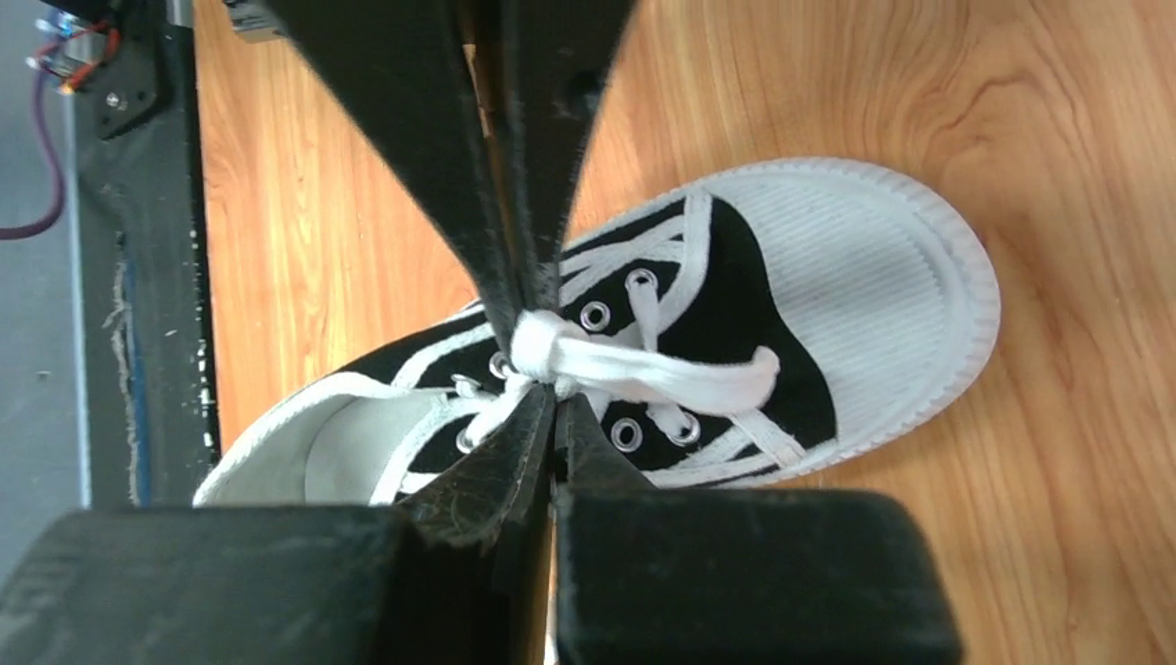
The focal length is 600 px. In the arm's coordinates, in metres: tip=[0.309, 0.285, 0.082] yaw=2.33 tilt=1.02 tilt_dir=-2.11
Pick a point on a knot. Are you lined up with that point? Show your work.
Knot: pixel (541, 329)
Spot straight below the gripper: (644, 395)
Offset right in the image ≈ 0.007 m, after correcting for the viewing angle (in raw pixels, the point is left of the landing spot)
Offset up in the image ≈ 0.016 m
Image right, in the arm's axes = (cos(yaw), sin(yaw)) = (cos(2.33), sin(2.33)) = (-0.688, 0.725)
Image up, in the arm's axes = (-sin(yaw), cos(yaw)) = (-0.725, -0.688)
Move = offset right × image right + offset up × image up = 0.007 × (-0.688, 0.725) + 0.016 × (-0.725, -0.688) = (-0.016, -0.006) m
Goal = tip + move = (0.309, 0.285) + (-0.016, -0.006) = (0.293, 0.279) m
Length of the move = √((-0.016)² + (-0.006)²) = 0.017 m
Lined up (within 0.02 m)? 0.017 < 0.02, so yes
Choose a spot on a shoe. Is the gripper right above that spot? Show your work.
Shoe: pixel (773, 335)
Spot straight below the gripper: (644, 395)
Offset right in the image ≈ 0.050 m
Offset up in the image ≈ 0.016 m
Image right, in the arm's axes = (cos(yaw), sin(yaw)) = (cos(2.33), sin(2.33)) = (-0.688, 0.725)
Image up, in the arm's axes = (-sin(yaw), cos(yaw)) = (-0.725, -0.688)
Move = offset right × image right + offset up × image up = 0.050 × (-0.688, 0.725) + 0.016 × (-0.725, -0.688) = (-0.046, 0.025) m
Goal = tip + move = (0.309, 0.285) + (-0.046, 0.025) = (0.263, 0.310) m
Length of the move = √((-0.046)² + 0.025²) = 0.052 m
Lined up (within 0.02 m)? 0.052 ≥ 0.02, so no
